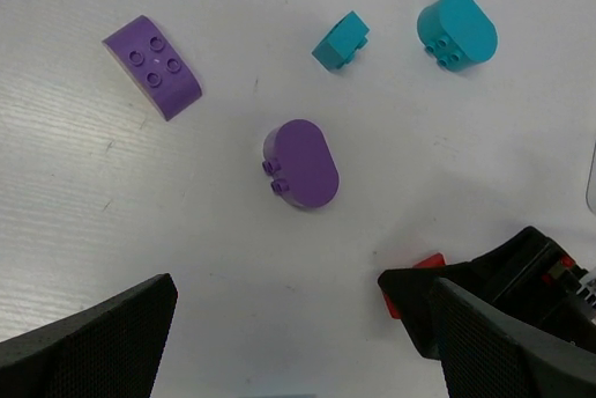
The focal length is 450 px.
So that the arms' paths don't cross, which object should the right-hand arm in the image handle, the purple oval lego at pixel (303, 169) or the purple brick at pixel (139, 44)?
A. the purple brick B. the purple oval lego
B. the purple oval lego
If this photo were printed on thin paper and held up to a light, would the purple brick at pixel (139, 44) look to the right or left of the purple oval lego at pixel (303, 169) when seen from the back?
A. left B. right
B. right
